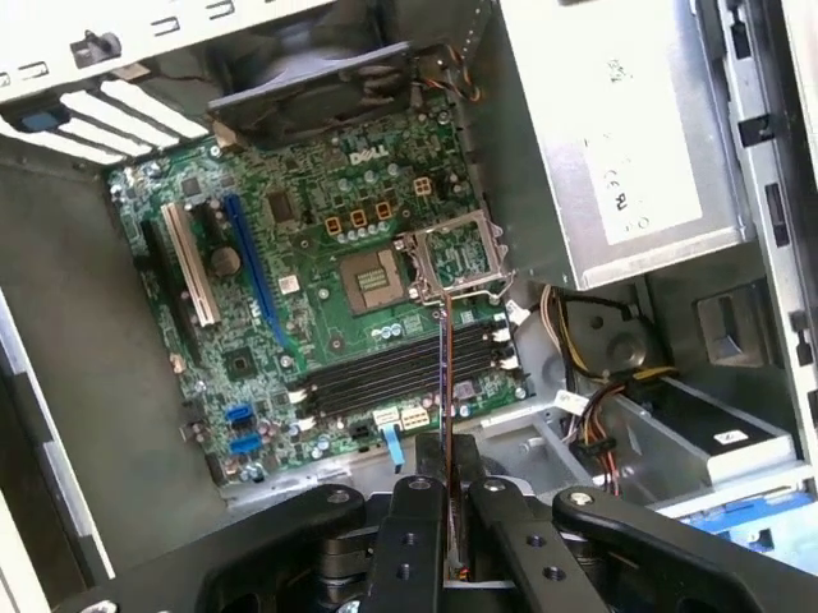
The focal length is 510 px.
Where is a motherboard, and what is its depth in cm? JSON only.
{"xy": [297, 264], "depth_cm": 36.1}
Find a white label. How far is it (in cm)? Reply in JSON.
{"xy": [637, 160], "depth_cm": 21.5}
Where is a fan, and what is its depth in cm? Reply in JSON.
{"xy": [304, 75], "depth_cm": 20.9}
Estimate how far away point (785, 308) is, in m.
0.214
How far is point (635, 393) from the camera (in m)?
0.313
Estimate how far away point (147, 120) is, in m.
0.291
